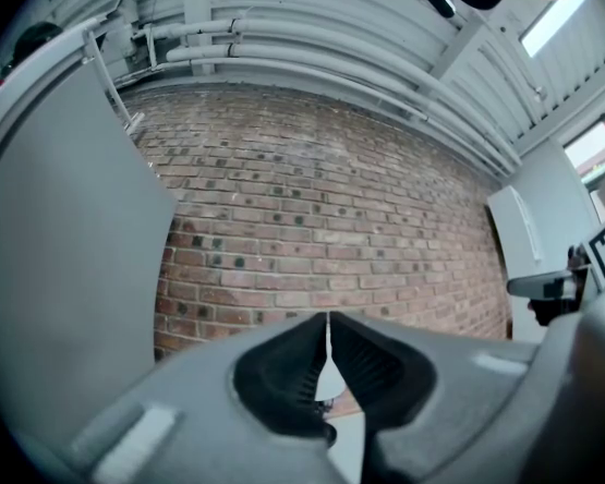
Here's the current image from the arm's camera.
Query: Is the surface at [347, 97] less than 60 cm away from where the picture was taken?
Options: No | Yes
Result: No
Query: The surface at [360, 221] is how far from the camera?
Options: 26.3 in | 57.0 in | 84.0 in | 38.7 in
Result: 26.3 in
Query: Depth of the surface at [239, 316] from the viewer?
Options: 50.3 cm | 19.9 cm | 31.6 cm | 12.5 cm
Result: 50.3 cm
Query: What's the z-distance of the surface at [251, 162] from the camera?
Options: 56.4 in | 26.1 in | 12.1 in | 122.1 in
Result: 26.1 in
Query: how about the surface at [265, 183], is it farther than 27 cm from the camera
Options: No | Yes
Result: Yes
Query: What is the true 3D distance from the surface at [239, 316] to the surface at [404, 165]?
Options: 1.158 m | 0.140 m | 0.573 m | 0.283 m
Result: 1.158 m
